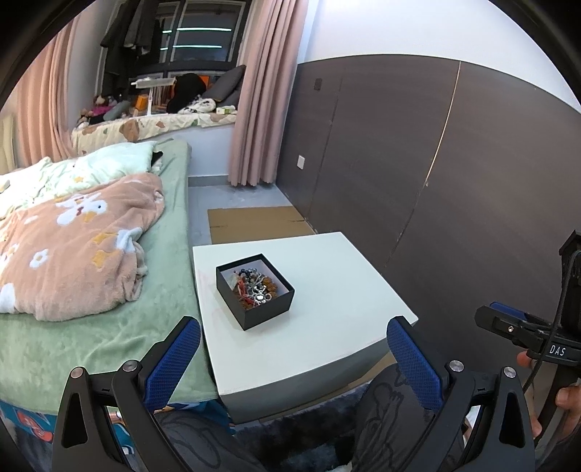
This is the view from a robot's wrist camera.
Along the viewing direction, how far away is the spot at column 202, row 139 (cm)?
Answer: 154.2
distance from camera to the black box (cm)? If something is missing from the image, reply "None".
Answer: 40.3
Estimate the real-world distance between the spot at column 220, row 422 and the bed at pixel column 109, row 327. Answer in cm. If something is missing from the image, reply "None".
Answer: 26.4
